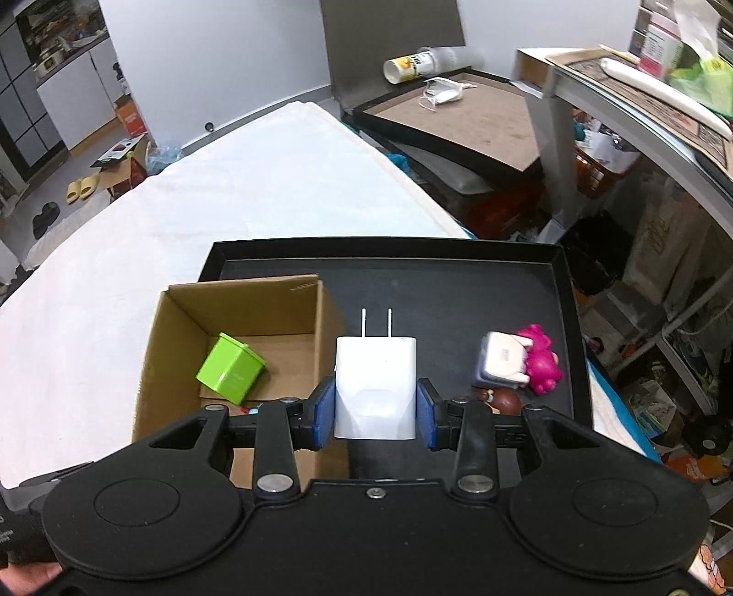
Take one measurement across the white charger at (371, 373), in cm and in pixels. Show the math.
Physical size ≈ 3.1 cm
Opposite edges: (335, 373), (415, 374)
Size in the image = sqrt((415 - 335)^2 + (374 - 373)^2) = 80 px
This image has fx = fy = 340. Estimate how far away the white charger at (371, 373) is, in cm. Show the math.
Depth = focal length * physical size / size in the image = 340 * 3.1 / 80 = 13.2 cm
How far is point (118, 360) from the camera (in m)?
0.334
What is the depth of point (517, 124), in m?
0.560
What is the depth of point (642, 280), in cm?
47.7
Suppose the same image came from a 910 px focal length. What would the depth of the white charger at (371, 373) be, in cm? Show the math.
Depth = focal length * physical size / size in the image = 910 * 3.1 / 80 = 35.3 cm
